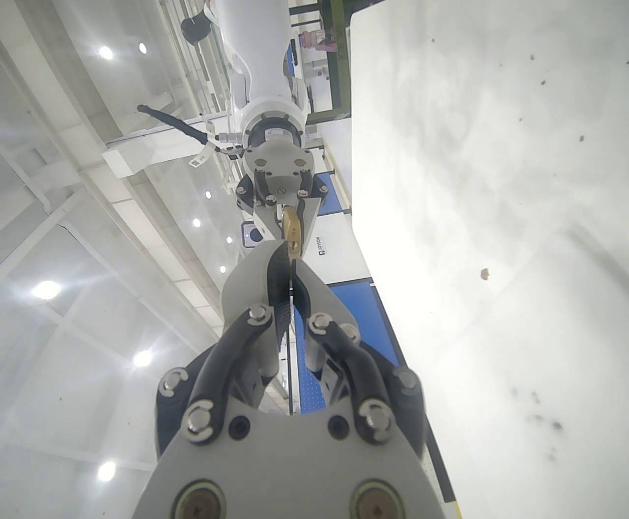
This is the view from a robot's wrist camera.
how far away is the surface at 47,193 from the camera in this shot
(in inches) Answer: Roughly 135.5 in from the viewpoint.
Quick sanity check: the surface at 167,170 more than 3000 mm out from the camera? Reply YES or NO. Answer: YES
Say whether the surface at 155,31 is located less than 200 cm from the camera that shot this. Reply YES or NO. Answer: NO
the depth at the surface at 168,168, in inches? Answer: I'd say 183.3 in.
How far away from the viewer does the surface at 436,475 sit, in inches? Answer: The depth is 59.5 in.
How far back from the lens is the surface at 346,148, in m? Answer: Looks like 3.436 m.
